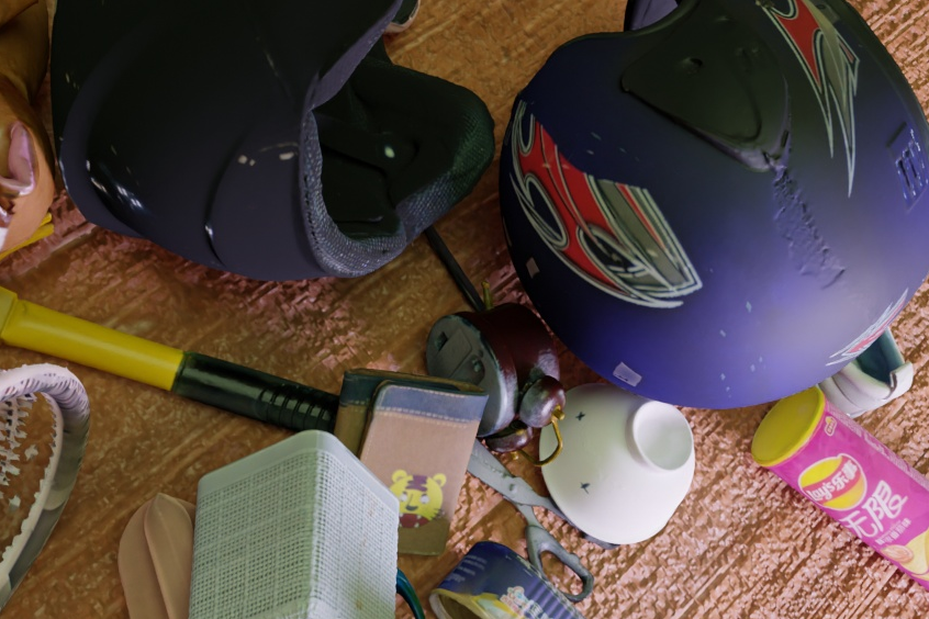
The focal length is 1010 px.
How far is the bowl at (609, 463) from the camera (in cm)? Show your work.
Edge pixels: (642, 397), (594, 539)
True size ≈ 10.2 cm
Size in the image = √((642 - 594)² + (539 - 397)²) = 150 px
Distance = focal length × true size / size in the image = 1010 × 10.2 / 150 = 68.7 cm
